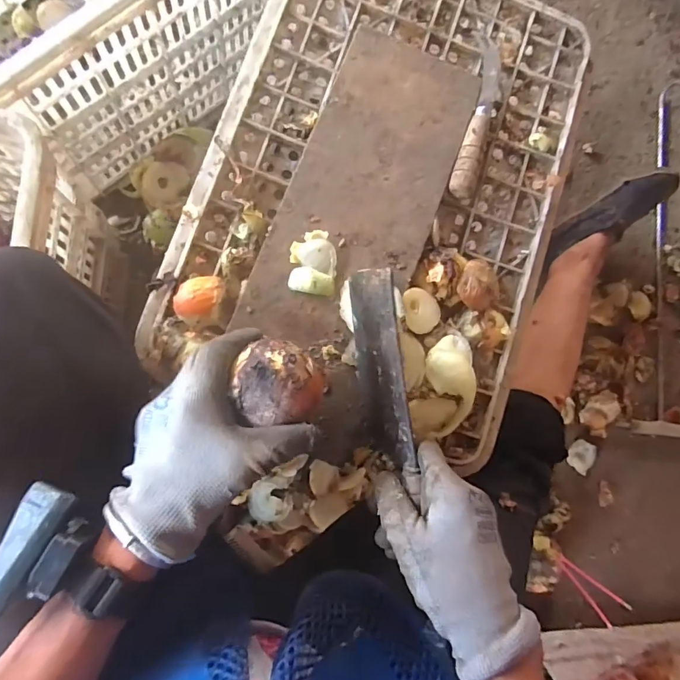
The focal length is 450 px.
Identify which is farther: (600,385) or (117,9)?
(600,385)

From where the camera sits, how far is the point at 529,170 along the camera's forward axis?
0.47 m

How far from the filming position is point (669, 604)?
741 millimetres

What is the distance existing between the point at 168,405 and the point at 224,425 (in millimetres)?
40

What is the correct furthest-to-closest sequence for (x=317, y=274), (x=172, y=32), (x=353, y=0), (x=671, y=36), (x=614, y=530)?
(x=671, y=36), (x=614, y=530), (x=172, y=32), (x=353, y=0), (x=317, y=274)

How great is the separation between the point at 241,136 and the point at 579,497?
28.15 inches

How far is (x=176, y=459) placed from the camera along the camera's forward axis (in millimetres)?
280

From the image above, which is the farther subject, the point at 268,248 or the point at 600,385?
the point at 600,385

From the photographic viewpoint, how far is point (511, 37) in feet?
1.56

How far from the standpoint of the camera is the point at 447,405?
395mm

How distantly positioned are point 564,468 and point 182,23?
81.3 centimetres

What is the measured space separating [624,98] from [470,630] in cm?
94.4

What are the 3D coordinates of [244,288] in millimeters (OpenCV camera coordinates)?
(-85, -46, 398)

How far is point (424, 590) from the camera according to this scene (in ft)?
0.94

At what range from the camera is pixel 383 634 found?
35.4 centimetres

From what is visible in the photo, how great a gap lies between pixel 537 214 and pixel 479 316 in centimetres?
12.5

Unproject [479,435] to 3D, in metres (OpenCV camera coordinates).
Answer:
(0.130, 0.089, 0.431)

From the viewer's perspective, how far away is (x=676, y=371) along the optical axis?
2.568 ft

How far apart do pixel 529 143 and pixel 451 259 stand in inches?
6.00

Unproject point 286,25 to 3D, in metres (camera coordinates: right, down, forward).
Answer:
(-0.053, -0.307, 0.436)

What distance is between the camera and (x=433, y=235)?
0.43m

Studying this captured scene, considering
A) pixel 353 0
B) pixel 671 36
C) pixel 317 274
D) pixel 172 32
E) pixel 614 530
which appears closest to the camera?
pixel 317 274

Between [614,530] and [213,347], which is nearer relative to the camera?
[213,347]
